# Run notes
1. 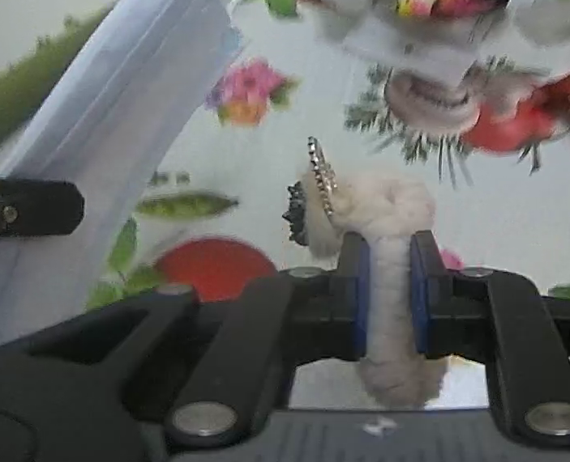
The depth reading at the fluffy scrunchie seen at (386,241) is fourteen centimetres.
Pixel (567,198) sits twenty-eight centimetres from the camera.
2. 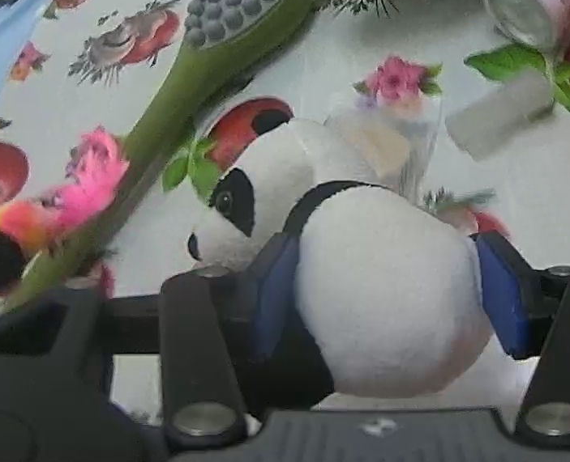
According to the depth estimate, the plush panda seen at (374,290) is twelve centimetres from the camera.
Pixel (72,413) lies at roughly six centimetres from the camera.
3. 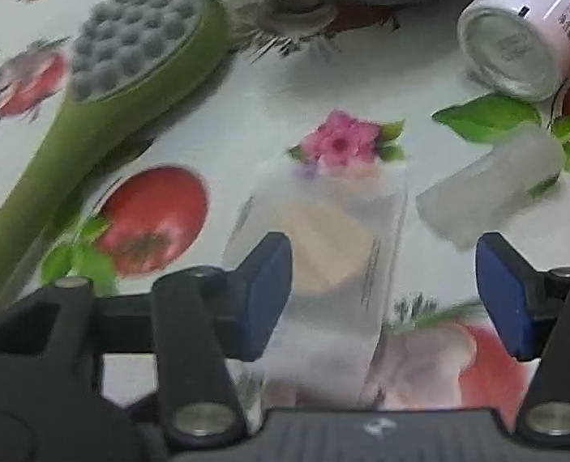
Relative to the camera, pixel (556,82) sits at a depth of twenty-five centimetres.
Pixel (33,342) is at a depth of nine centimetres.
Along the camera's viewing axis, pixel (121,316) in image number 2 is nine centimetres out.
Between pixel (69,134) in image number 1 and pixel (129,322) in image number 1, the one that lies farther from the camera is pixel (69,134) in image number 1.
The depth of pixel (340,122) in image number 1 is thirty-four centimetres.
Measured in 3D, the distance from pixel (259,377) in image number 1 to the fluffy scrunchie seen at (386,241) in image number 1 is seven centimetres.
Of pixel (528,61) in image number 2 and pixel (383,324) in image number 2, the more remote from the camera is pixel (528,61) in image number 2.
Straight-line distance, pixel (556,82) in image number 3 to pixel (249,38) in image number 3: twenty centimetres.
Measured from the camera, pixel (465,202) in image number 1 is twenty-nine centimetres away.
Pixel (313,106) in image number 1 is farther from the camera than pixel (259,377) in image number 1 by twenty-eight centimetres.
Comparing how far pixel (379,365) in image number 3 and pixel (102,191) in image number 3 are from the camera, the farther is pixel (102,191) in image number 3.
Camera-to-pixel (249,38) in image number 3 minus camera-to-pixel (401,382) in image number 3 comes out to fifteen centimetres.
